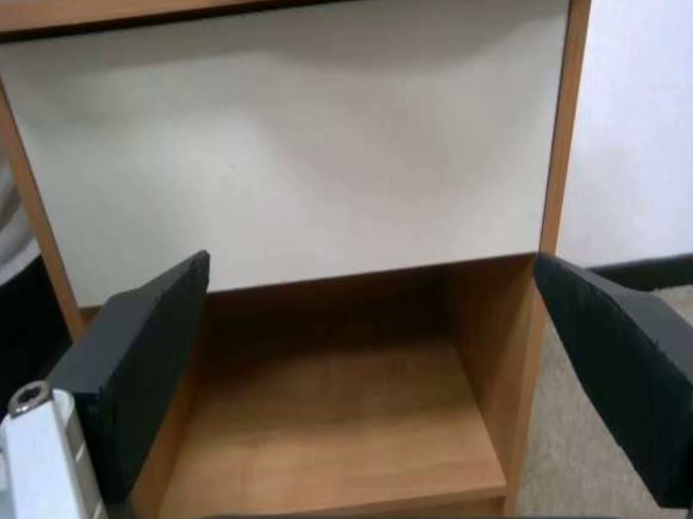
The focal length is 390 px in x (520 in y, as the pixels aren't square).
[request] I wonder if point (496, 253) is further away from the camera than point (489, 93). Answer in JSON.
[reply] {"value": true}
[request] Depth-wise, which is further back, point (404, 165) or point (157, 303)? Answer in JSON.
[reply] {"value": "point (404, 165)"}
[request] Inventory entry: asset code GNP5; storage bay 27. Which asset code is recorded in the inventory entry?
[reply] The recorded asset code is GNP5.
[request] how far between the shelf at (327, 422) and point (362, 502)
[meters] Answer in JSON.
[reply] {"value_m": 0.092}
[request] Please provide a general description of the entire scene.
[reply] A brown, wood-toned cabinet with a white panel across its upper part stands in front of the camera, and the open compartment below the panel appears empty. Two dark gripper fingers extend into view from the left and right. A pale wall and a greyish floor are visible on the right.
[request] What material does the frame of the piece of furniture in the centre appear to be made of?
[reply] The frame appears to be made of wood or a wood-effect board.
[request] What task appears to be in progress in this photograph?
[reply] The open gripper is positioned in front of the cabinet, perhaps to move its panel or reach inside, although the exact task is not clear.
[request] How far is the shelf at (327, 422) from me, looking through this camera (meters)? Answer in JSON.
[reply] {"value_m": 0.495}
